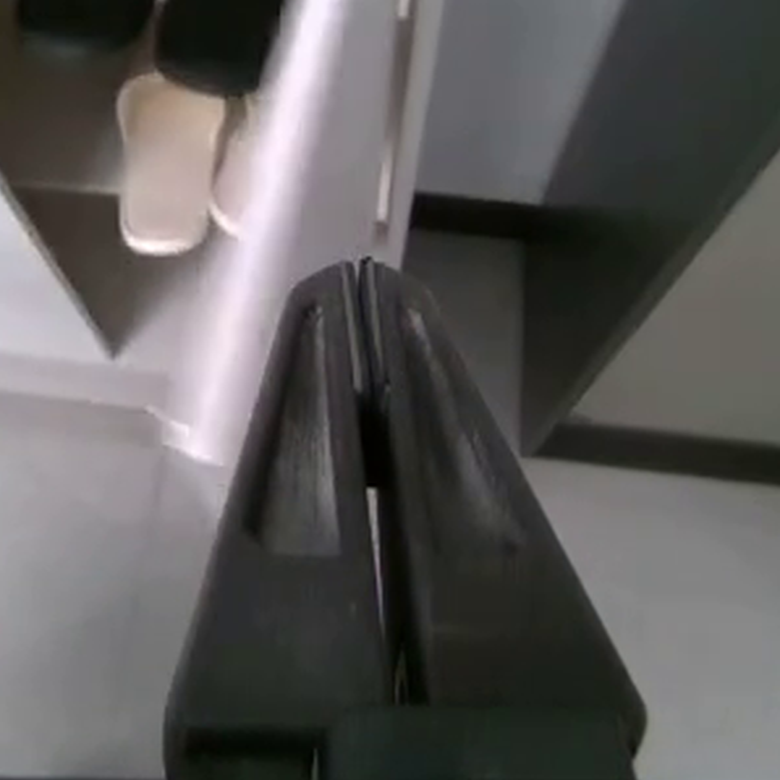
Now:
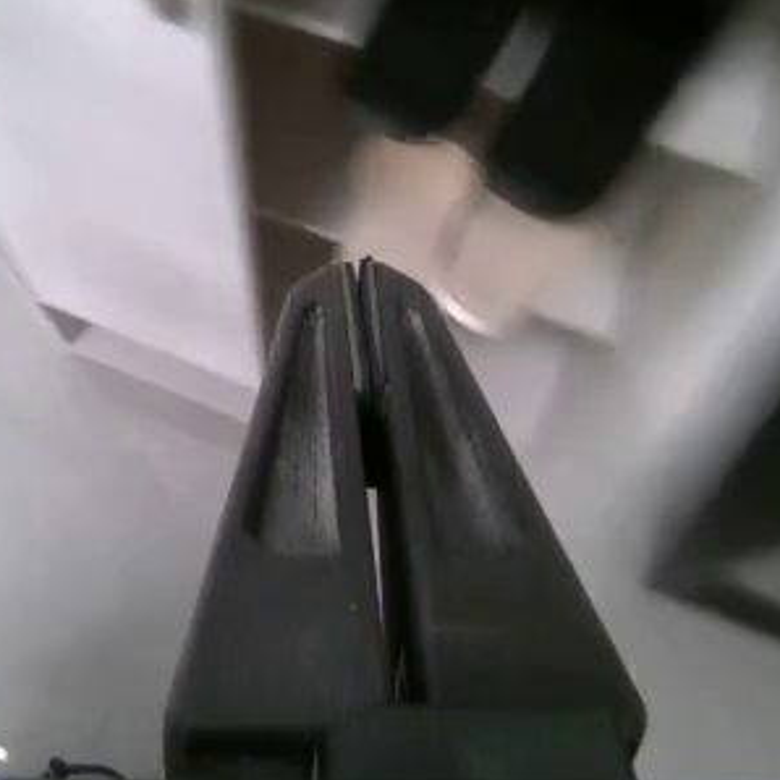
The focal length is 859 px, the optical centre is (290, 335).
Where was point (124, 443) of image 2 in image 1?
[2, 458]
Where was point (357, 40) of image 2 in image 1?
out of view
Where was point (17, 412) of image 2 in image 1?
out of view
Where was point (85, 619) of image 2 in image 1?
[0, 634]
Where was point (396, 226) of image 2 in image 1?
[164, 168]
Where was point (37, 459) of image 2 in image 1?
out of view
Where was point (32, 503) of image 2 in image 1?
out of view
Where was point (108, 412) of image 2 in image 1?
out of view
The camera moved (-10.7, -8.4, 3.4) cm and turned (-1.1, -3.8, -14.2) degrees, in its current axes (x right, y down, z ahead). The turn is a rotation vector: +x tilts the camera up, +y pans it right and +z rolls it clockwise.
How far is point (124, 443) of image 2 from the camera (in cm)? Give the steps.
Same point in image 1: (2, 458)
Lens distortion: small
With the camera's turn undone = (2, 458) rotated by (1.1, 3.8, 14.2) degrees = (45, 373)
Shift in x = 45 - 124 = -79 px
Pixels from centre = 45 - 290 = -245 px
Depth = (focal length × move right - pixels from centre × move ahead) / shift = (859 × (-10.7) - (-245) × 3.4) / (-79) = (-9191.3 - (-833)) / (-79) = -8358.3 / (-79) = 105.8 cm
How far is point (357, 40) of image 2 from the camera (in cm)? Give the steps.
Same point in image 1: out of view, so can't triangulate
Depth ≈ 50.0 cm
